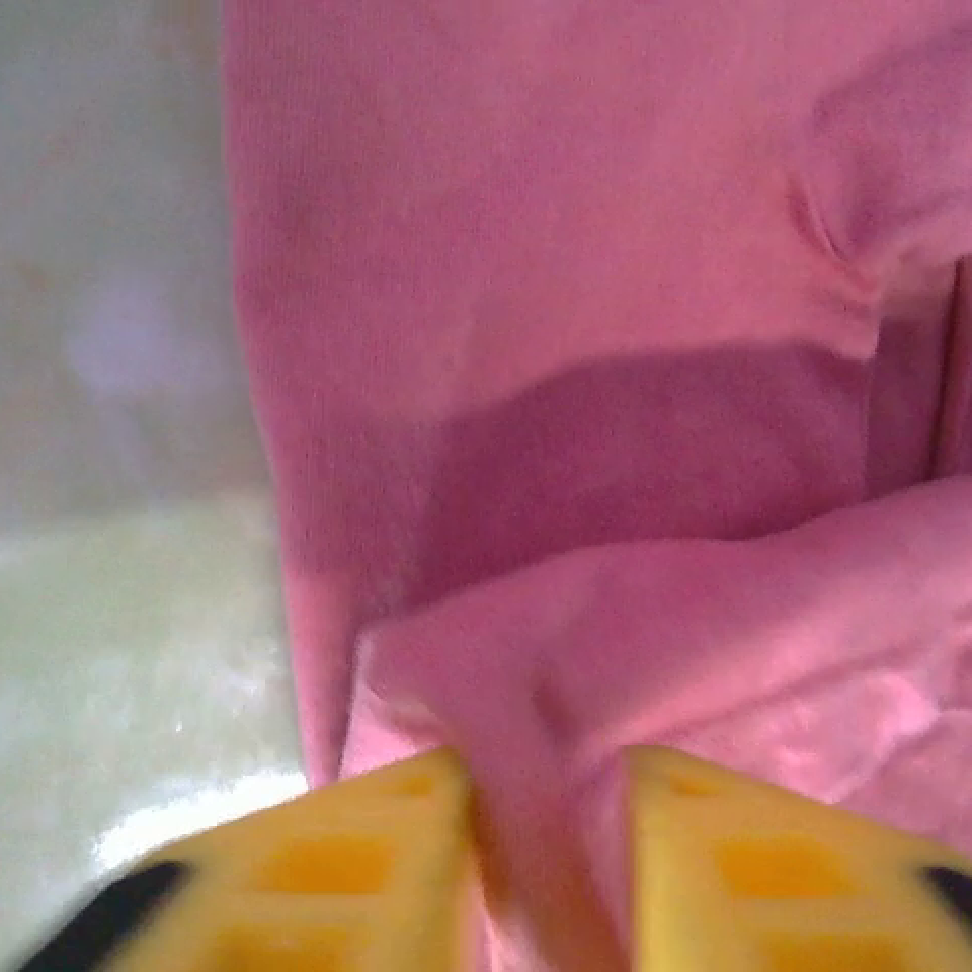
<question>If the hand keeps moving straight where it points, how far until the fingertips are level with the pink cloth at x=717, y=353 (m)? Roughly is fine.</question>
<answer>0.06m</answer>
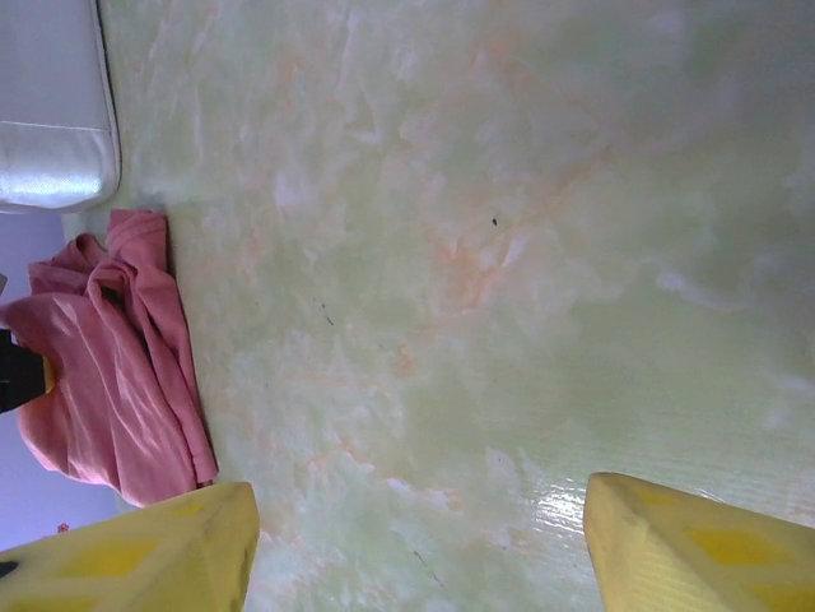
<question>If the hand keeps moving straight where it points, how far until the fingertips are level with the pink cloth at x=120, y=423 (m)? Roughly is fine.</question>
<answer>0.26m</answer>
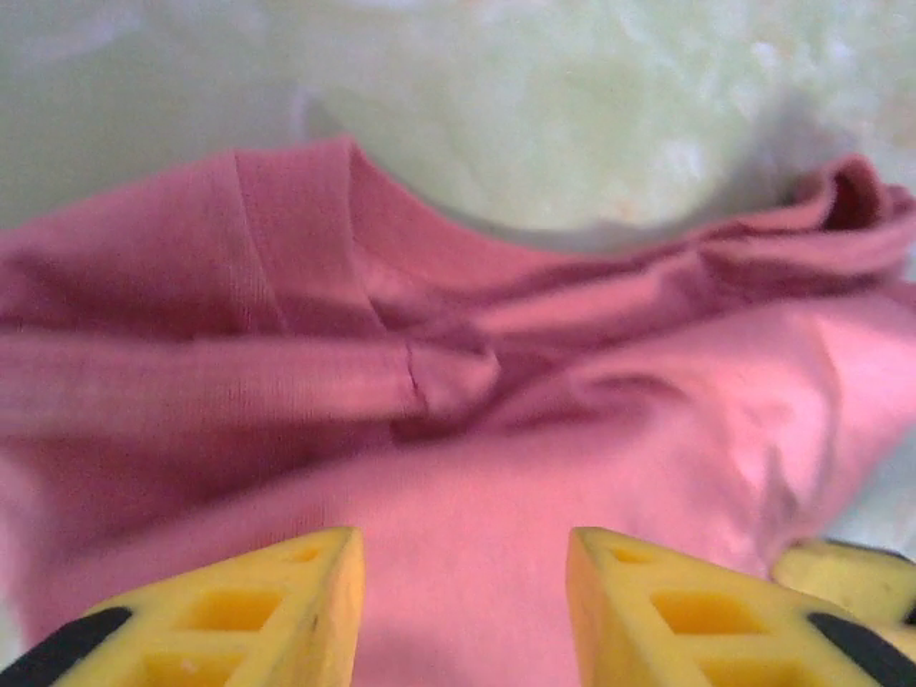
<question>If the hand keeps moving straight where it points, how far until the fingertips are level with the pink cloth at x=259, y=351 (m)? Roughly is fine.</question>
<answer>0.02m</answer>
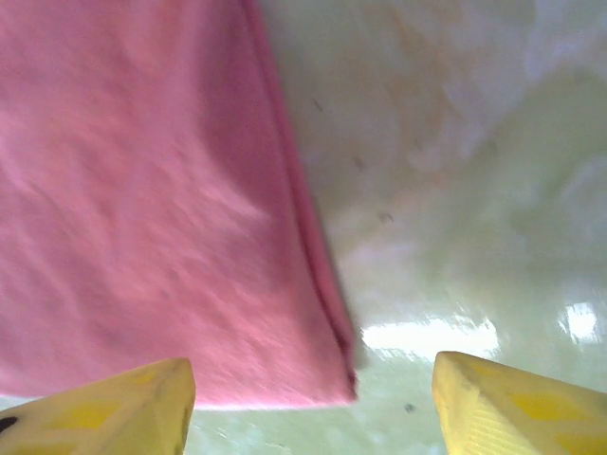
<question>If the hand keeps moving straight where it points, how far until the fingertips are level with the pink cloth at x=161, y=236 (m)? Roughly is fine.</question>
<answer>0.05m</answer>
